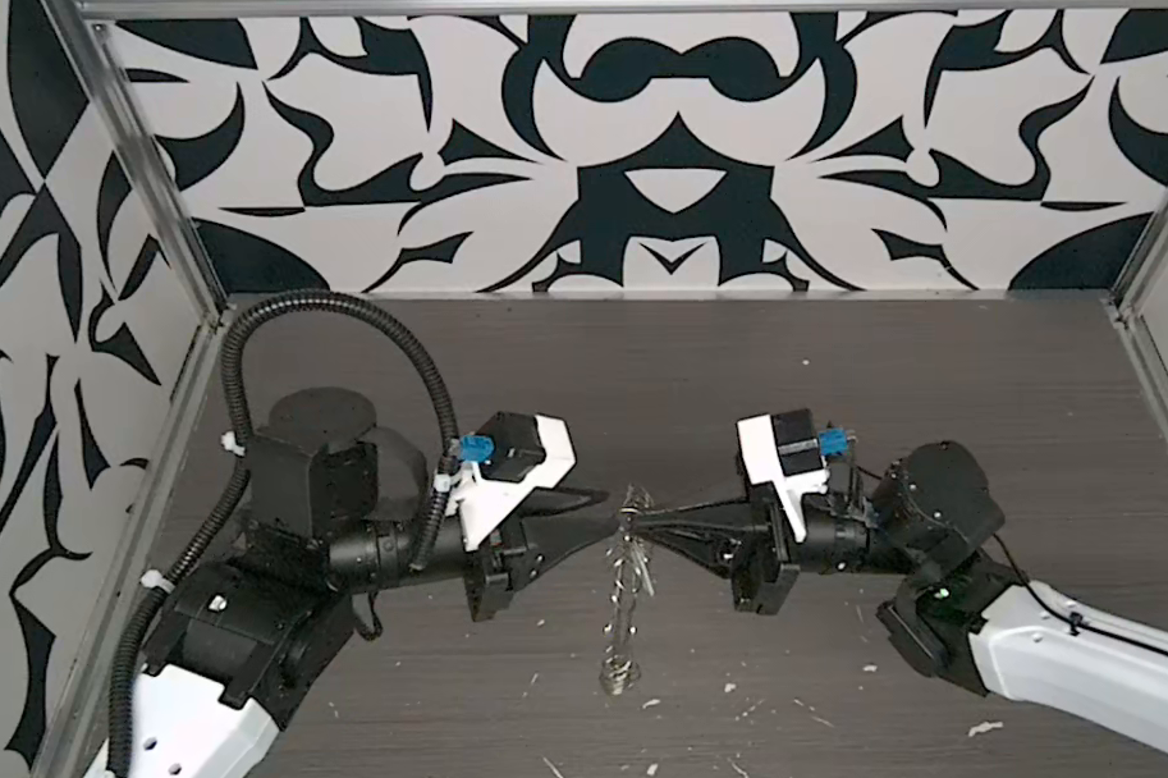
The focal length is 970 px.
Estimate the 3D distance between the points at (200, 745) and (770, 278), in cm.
93.8
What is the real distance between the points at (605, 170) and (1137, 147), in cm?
61.1
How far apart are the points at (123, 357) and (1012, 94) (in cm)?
102.5
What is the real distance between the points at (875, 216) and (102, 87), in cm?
87.1
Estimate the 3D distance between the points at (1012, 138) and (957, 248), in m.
0.17
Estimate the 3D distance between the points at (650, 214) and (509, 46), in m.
0.27
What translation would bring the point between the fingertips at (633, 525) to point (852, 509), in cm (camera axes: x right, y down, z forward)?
14.3, -1.2, -1.4
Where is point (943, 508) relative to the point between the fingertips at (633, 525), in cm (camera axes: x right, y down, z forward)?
18.7, -1.8, -6.4
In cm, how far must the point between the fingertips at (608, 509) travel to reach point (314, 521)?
20.1
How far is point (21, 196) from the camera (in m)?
0.90
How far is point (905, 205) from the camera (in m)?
1.18
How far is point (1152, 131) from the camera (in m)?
1.10
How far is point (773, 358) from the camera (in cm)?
116.8
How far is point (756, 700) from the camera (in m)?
0.91
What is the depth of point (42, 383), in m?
0.94
